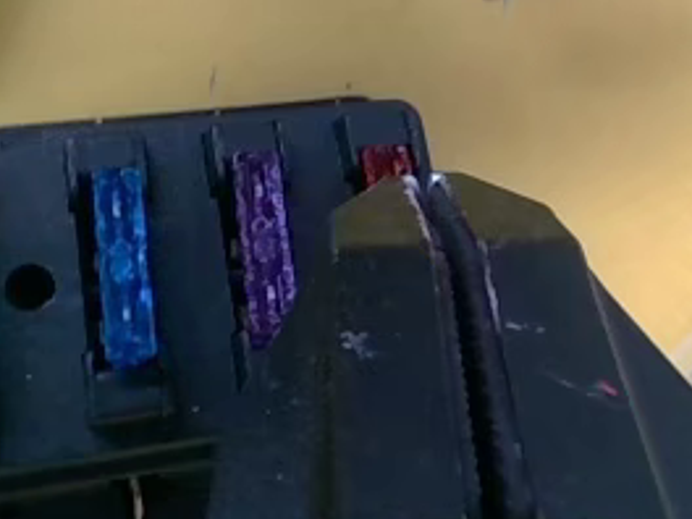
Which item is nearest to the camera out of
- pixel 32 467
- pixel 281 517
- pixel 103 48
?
pixel 281 517

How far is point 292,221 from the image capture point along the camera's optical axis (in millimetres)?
111

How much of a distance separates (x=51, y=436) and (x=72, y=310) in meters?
0.012

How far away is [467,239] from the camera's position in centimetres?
8.2

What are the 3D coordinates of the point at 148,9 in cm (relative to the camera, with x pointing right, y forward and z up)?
(-2.7, 13.7, 3.4)

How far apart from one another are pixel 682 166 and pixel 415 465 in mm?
90

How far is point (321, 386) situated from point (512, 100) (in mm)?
81

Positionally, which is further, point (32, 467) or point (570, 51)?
point (570, 51)

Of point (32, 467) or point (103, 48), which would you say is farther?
point (103, 48)

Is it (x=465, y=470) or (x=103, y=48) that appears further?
(x=103, y=48)

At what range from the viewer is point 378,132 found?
4.49 inches

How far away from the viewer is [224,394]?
0.103 meters

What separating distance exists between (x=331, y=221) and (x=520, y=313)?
2.0 cm

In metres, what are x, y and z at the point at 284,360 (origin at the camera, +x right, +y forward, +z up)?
(-0.004, 0.072, -0.007)

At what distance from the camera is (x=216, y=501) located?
63mm

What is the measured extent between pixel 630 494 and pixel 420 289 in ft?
0.064

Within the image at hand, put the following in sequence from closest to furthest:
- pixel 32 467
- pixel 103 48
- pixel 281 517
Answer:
pixel 281 517 < pixel 32 467 < pixel 103 48

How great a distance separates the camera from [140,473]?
102mm

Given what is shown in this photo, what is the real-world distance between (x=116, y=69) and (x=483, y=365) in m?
0.083

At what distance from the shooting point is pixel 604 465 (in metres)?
0.063

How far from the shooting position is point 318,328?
0.071m

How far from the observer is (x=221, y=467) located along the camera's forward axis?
6.5cm

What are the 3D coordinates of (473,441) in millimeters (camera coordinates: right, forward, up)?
(8, 66, -11)
